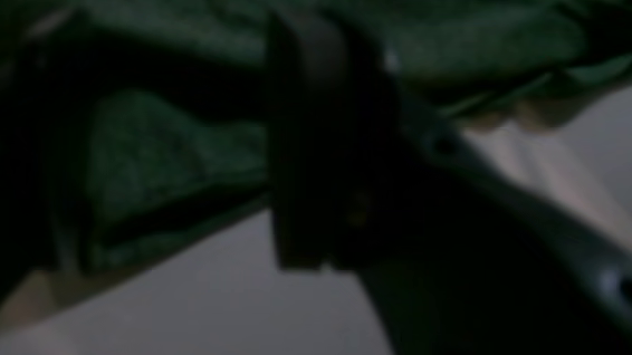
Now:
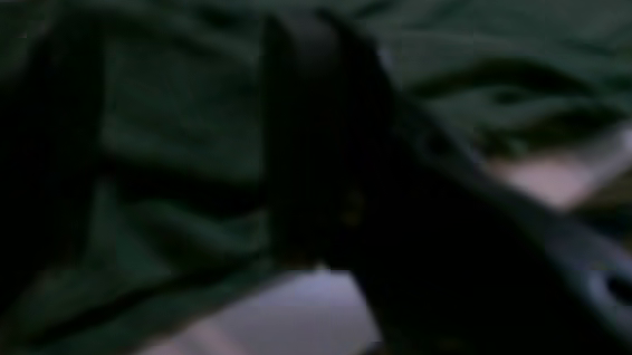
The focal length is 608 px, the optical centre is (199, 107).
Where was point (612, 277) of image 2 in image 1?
on the gripper
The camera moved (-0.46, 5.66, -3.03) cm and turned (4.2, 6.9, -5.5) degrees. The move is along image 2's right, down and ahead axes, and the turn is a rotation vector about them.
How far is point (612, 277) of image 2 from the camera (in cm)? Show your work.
Match in image 1: it moves with the camera, so can't triangulate
Estimated depth ≈ 6.0 cm
